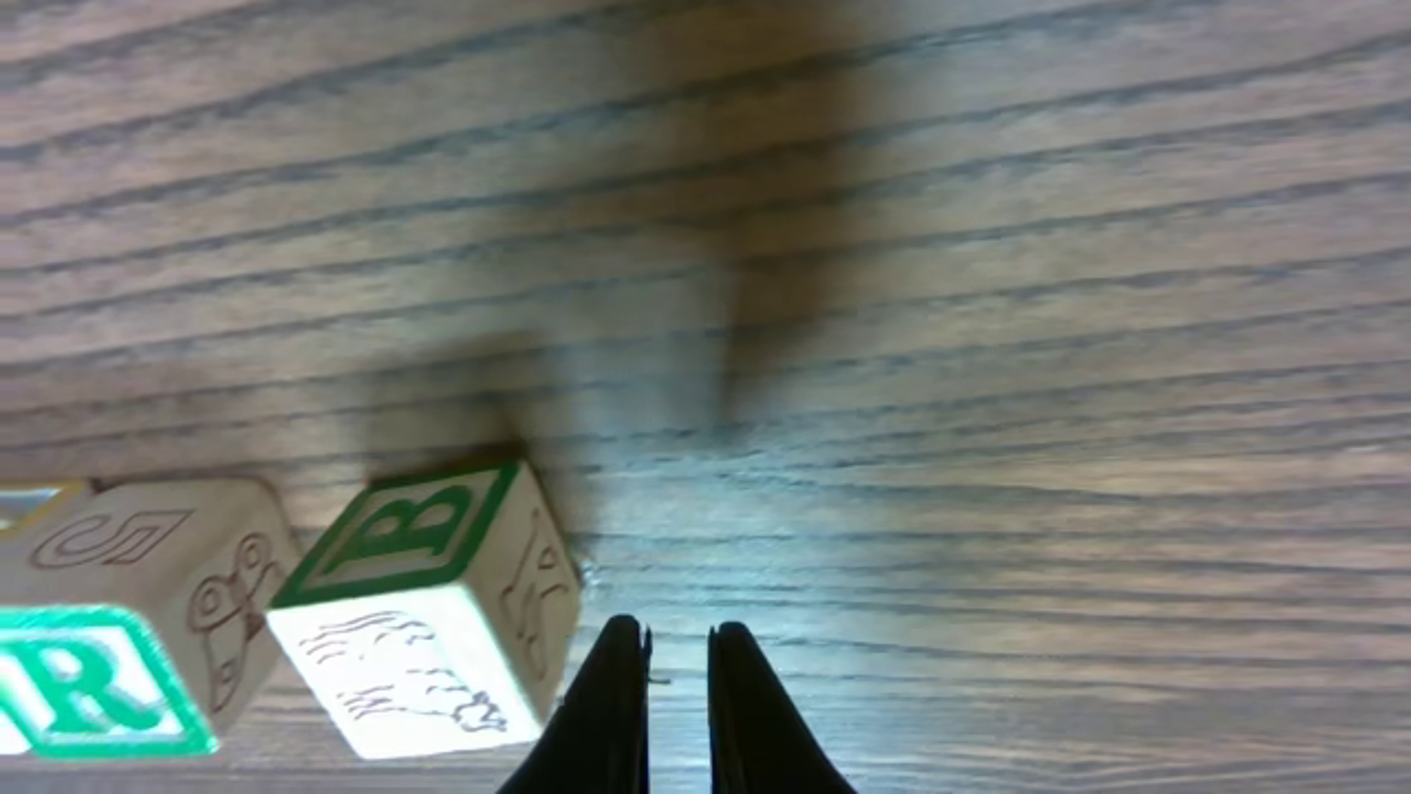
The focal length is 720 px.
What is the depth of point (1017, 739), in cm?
14.1
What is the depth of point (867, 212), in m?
0.096
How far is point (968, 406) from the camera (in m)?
0.108
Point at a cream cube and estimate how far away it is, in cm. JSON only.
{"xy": [424, 614], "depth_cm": 9.4}
